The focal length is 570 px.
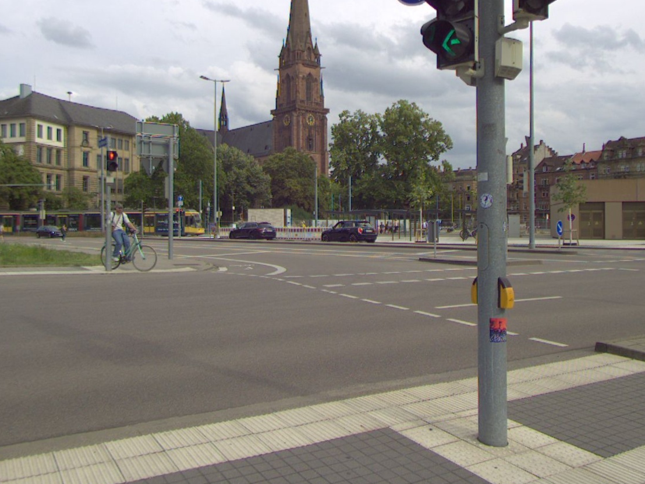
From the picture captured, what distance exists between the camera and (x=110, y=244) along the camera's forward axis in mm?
15404

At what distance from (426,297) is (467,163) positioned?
6.14 meters

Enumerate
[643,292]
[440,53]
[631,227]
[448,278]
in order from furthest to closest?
[631,227] → [448,278] → [643,292] → [440,53]

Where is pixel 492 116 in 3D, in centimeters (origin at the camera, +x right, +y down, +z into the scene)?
(109, -78, 369)

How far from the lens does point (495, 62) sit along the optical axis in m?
3.58

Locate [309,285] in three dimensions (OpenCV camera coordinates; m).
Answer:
(-0.25, 0.79, 10.93)

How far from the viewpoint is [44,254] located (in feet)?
58.3

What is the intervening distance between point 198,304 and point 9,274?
594cm

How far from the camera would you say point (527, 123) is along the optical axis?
2429cm

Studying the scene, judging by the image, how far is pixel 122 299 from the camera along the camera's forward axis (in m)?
8.96

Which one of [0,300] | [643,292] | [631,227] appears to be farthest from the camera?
[631,227]

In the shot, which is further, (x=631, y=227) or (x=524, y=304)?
(x=631, y=227)

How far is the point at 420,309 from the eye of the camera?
8.54m

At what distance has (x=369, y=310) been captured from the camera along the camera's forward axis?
8512mm

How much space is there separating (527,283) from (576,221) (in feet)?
125

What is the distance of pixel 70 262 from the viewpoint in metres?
15.5

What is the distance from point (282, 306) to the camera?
8576 mm

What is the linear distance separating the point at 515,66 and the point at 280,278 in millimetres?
8794

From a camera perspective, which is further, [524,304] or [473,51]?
[524,304]

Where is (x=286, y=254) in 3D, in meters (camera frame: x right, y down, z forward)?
(-1.47, 0.46, 23.13)

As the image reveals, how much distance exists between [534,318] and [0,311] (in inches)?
287

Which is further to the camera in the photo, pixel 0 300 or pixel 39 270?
pixel 39 270

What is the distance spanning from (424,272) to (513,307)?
4781mm
